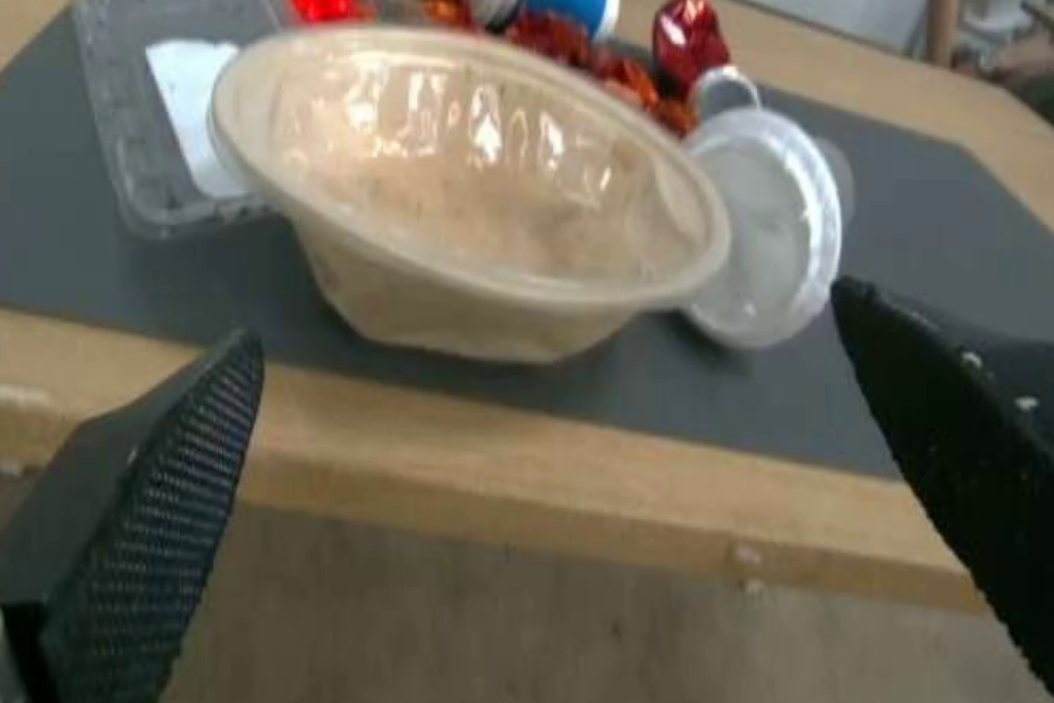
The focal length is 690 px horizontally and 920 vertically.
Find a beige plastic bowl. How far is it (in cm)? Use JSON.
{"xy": [483, 207], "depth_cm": 31.1}
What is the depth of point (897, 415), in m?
0.10
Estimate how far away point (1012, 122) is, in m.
0.76
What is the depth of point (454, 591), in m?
1.04
